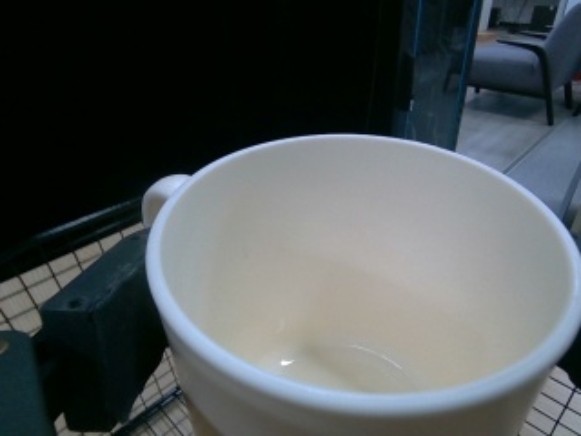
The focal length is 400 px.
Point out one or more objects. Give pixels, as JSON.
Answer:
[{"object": "mug", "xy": [358, 300]}]

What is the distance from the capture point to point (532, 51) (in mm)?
1922

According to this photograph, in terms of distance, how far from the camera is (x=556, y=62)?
76.87 inches

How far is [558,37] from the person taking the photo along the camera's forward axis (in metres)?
1.936

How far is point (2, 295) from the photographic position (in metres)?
0.417

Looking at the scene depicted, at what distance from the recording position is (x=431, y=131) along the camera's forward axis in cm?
146.0

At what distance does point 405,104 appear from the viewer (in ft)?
4.085
